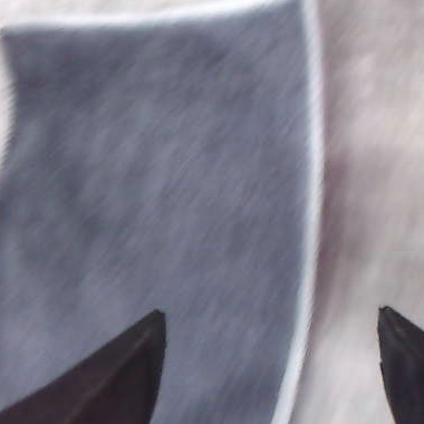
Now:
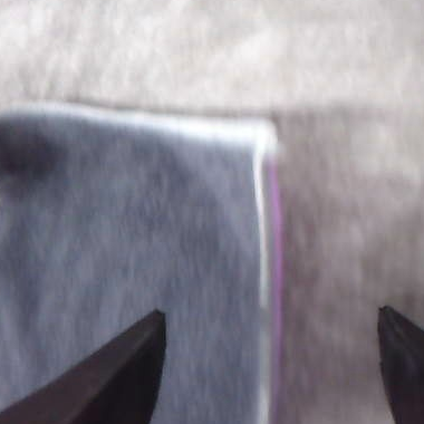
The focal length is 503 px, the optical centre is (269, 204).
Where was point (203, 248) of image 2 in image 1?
[244, 101]
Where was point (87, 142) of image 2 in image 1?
[118, 48]
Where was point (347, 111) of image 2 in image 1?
out of view
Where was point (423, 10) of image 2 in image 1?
out of view
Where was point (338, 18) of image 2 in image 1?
out of view
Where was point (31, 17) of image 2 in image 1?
out of view
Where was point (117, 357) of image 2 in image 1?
on the gripper
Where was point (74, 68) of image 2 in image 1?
out of view
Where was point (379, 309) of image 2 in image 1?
on the gripper
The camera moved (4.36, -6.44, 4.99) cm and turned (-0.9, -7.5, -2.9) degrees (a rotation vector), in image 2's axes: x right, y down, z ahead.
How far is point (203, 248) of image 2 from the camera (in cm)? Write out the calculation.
In image 1: (244, 101)
Lens distortion: small
With the camera's turn undone = (244, 101) rotated by (0.9, 7.5, 2.9) degrees = (315, 93)
Parallax in y = 93 - 248 = -155 px
Pixels from centre = 93 - 204 = -111 px
Depth = (focal length * move down - pixels from centre * move ahead) / parallax = (503 * (-6.44) - (-111) * 4.99) / (-155) = (-3239.32 - (-553.89)) / (-155) = -2685.43 / (-155) = 17.3 cm
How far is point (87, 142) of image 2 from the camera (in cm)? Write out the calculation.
In image 1: (118, 48)
Lens distortion: small
With the camera's turn undone = (118, 48) rotated by (0.9, 7.5, 2.9) degrees = (195, 38)
Parallax in x = 195 - 87 = 108 px
Pixels from centre = 195 - 269 = -74 px
Depth = (focal length * move right - pixels from centre * move ahead) / parallax = (503 * 4.36 - (-74) * 4.99) / 108 = (2193.08 - (-369.26)) / 108 = 2562.34 / 108 = 23.7 cm
